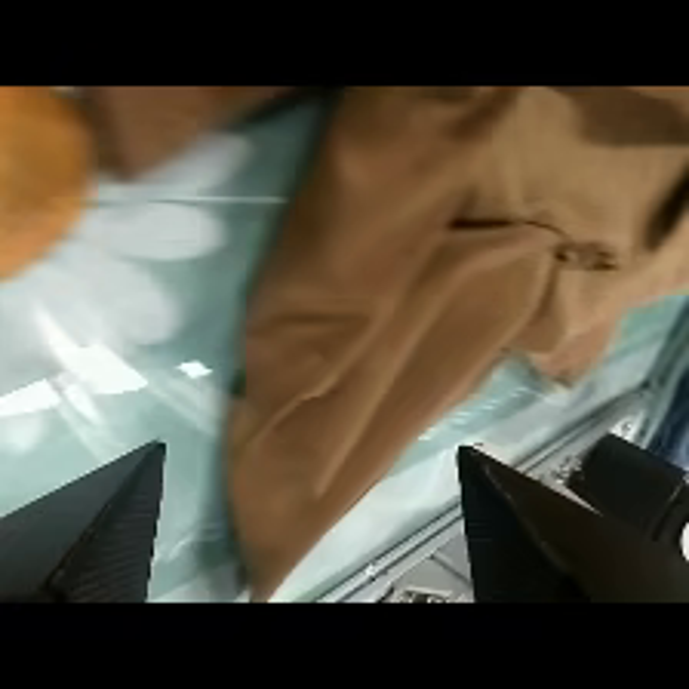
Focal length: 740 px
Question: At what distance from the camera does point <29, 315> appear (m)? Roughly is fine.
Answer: About 0.16 metres from the camera.

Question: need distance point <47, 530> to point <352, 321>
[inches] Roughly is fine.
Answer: Approximately 7 inches.

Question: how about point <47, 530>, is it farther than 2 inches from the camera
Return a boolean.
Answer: True

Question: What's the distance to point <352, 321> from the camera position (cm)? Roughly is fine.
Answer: Roughly 25 centimetres from the viewpoint.

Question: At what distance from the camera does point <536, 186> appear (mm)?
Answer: About 307 millimetres from the camera.

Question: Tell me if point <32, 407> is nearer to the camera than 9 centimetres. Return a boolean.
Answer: False

